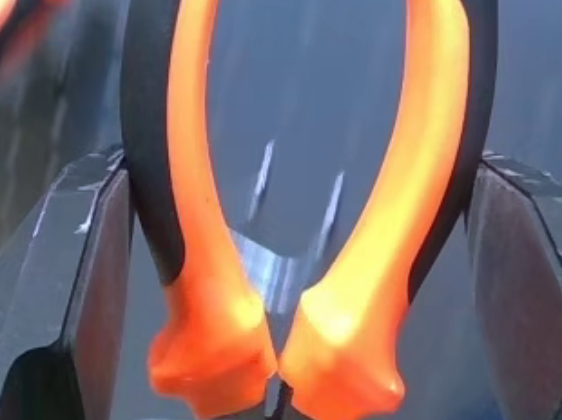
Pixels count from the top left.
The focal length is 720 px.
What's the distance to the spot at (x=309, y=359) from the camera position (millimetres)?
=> 126 millimetres.
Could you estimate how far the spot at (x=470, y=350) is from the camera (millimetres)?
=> 228 millimetres.
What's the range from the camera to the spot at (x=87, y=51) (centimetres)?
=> 28.3 centimetres.
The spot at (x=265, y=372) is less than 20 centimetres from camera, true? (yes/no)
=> Yes.
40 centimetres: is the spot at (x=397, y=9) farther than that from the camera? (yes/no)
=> No.
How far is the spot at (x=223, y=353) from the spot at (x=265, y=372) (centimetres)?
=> 0.9 centimetres.
